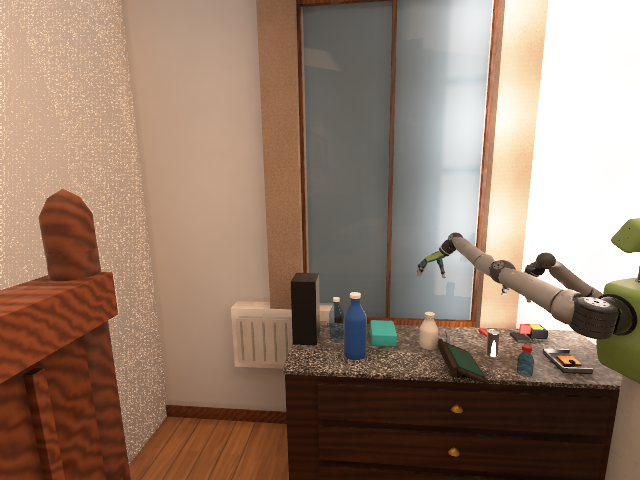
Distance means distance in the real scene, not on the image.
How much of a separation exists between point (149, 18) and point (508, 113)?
2.06 metres

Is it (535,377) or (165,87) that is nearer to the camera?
(535,377)

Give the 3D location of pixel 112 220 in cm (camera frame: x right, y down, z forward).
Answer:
(-115.0, -10.8, 186.4)

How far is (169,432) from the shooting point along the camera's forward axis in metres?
2.26

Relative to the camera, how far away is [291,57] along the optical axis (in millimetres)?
1784

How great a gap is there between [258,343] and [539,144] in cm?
197.9

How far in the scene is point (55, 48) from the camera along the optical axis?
1506 mm

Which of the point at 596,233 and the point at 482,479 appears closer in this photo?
the point at 482,479

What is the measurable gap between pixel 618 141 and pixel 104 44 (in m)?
2.80

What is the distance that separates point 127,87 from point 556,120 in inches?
95.63

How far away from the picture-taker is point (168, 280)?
7.320 feet

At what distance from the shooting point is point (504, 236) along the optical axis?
1.84 m

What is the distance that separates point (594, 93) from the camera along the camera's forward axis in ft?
5.81

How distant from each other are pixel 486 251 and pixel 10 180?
222.4cm

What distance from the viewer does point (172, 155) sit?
2.07 metres

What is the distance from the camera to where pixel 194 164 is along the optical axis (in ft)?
6.78

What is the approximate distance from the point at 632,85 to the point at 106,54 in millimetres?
2782

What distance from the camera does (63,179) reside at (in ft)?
5.09

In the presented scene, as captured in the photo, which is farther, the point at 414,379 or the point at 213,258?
the point at 213,258

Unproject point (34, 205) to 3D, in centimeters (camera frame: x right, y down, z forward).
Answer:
(-119.8, -14.5, 141.1)

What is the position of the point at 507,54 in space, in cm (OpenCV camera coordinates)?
(93.5, -92.5, 167.7)
